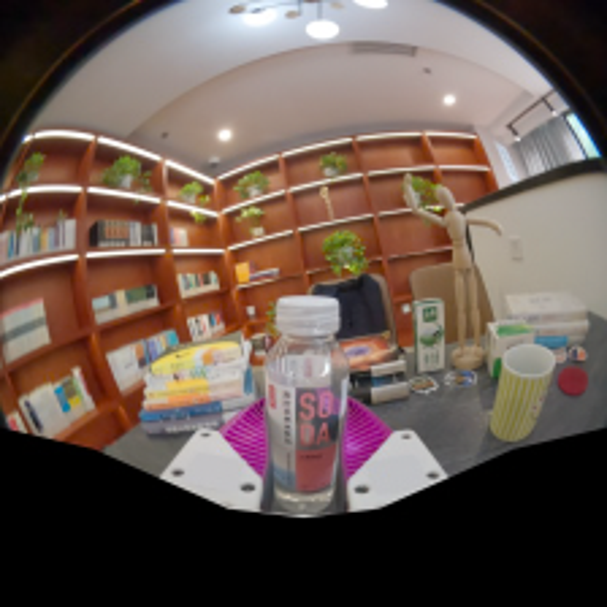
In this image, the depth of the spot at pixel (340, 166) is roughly 2.01 m.
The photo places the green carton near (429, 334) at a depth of 0.37 m.
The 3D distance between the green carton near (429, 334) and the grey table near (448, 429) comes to 0.18 m.
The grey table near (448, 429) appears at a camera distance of 0.23 m.
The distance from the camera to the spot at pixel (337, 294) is 1.03 m.
